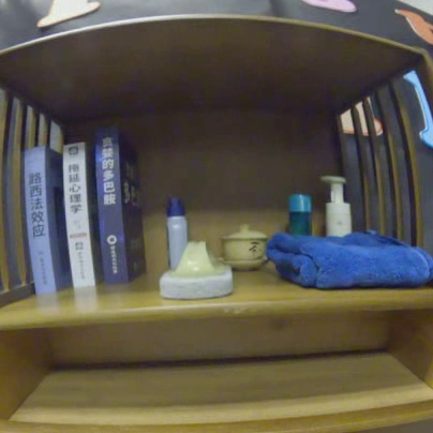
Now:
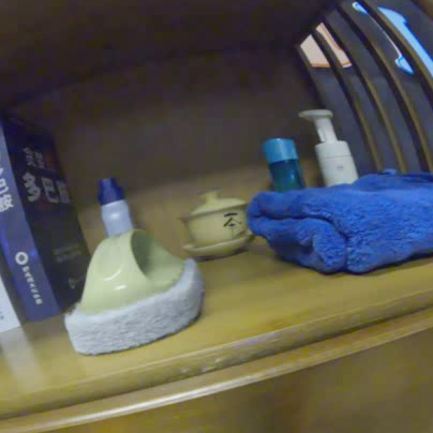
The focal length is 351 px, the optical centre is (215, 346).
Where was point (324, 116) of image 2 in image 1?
[338, 181]
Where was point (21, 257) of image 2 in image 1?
[112, 239]
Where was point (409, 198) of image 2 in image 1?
[361, 252]
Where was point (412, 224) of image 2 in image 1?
[355, 266]
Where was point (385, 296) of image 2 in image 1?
[326, 297]
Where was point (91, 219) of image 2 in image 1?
[154, 223]
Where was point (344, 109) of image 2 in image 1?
[355, 175]
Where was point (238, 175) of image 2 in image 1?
[267, 214]
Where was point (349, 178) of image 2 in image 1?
[344, 232]
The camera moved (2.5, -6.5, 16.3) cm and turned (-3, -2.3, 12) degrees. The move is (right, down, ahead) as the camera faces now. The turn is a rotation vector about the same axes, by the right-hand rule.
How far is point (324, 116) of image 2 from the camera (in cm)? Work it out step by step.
In image 1: (338, 181)
Lens distortion: too large to triangulate
Depth ≈ 32.4 cm
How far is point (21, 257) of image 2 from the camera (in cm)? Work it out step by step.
In image 1: (112, 239)
Lens distortion: too large to triangulate
Depth ≈ 29.1 cm
